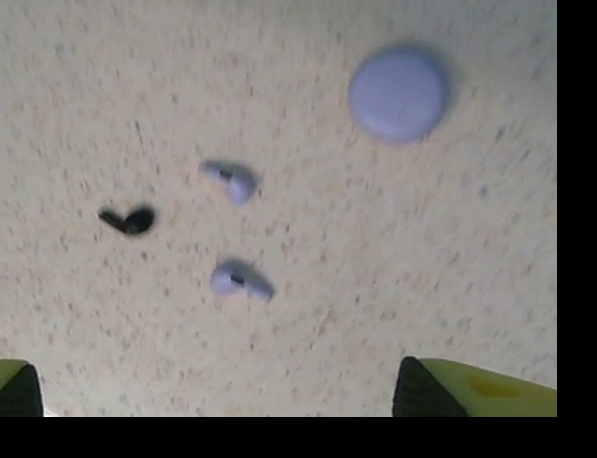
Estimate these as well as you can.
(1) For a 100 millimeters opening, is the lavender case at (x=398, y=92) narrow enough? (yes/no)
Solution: yes
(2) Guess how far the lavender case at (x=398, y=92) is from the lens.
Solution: 306 millimeters
